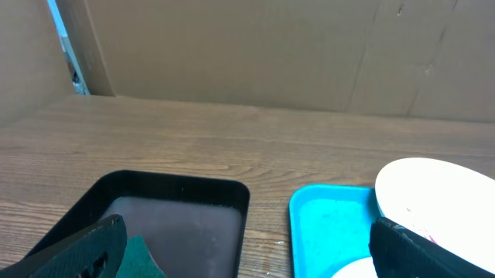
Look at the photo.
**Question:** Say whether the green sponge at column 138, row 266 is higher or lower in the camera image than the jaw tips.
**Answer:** The green sponge at column 138, row 266 is lower in the camera image.

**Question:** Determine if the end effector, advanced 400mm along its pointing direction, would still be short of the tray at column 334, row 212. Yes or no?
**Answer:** No.

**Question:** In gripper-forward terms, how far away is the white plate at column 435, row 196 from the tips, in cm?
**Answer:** 19.4cm forward.

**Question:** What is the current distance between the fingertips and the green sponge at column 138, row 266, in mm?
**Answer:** 180mm in a straight line.

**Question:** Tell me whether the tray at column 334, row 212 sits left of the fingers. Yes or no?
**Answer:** No.

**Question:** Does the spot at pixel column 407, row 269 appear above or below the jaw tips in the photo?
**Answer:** In the photo, the spot at pixel column 407, row 269 is below the jaw tips.

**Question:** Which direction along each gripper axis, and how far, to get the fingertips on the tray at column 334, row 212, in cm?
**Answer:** Move 11.0cm right, 15.3cm down and 17.6cm forward.

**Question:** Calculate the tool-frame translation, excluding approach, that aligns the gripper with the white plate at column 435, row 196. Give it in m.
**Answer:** The gripper should go 0.250m right and 0.142m down.

